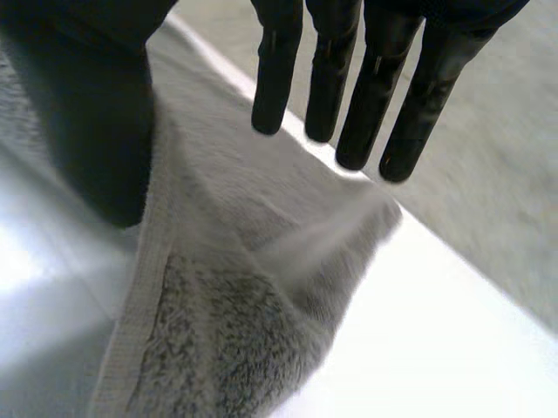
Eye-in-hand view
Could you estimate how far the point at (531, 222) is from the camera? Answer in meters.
~0.507 meters
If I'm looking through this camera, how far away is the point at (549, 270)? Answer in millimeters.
~503 millimeters
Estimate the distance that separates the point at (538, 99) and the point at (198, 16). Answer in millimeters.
~659 millimeters
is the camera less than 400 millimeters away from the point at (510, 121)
No
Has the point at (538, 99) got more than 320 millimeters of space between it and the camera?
Yes
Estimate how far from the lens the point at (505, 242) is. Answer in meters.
~0.527 meters
